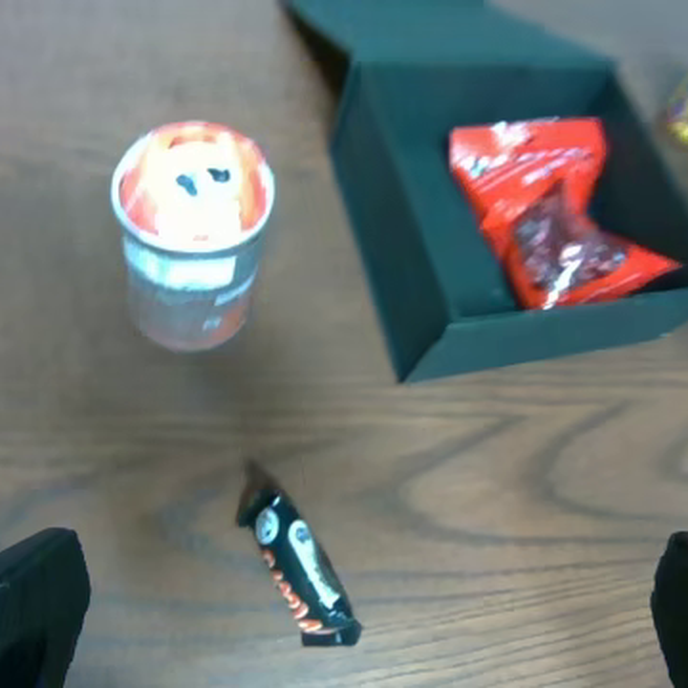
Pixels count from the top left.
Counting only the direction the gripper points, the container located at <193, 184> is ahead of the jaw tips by 211 millimetres.
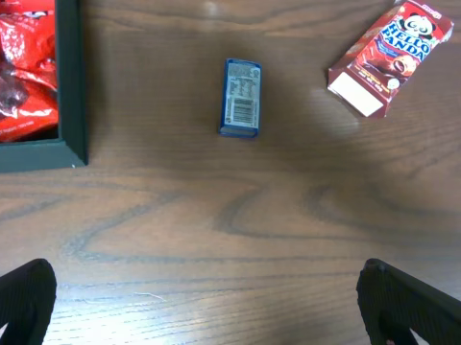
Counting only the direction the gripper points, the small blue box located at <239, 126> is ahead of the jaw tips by 226 millimetres.
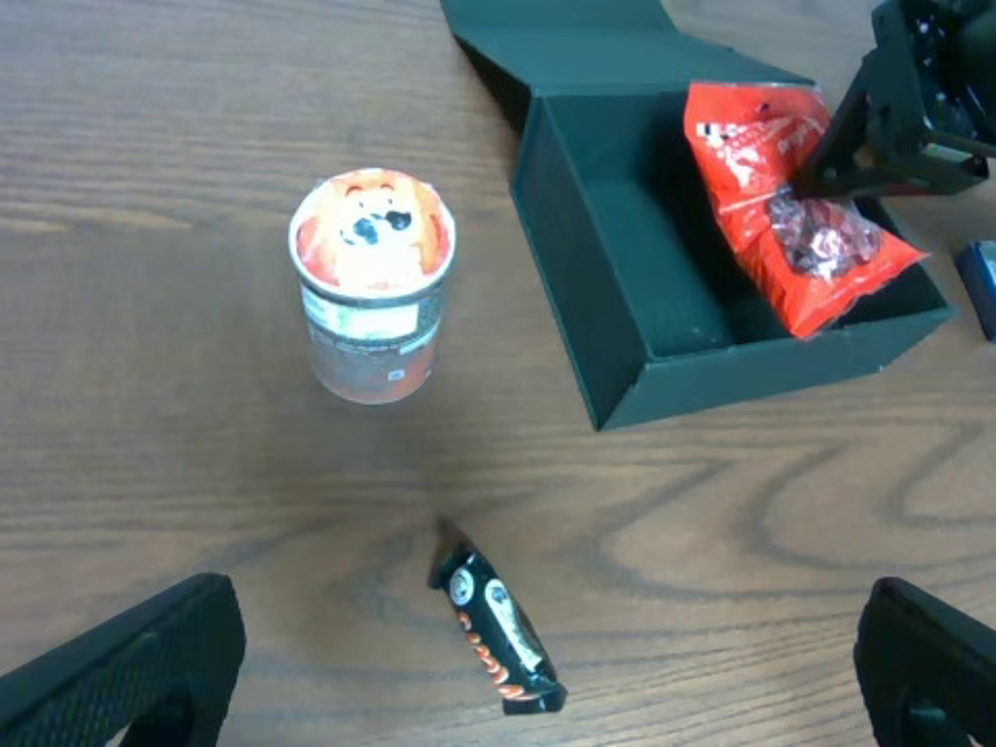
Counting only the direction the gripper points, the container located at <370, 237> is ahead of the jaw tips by 216 millimetres.
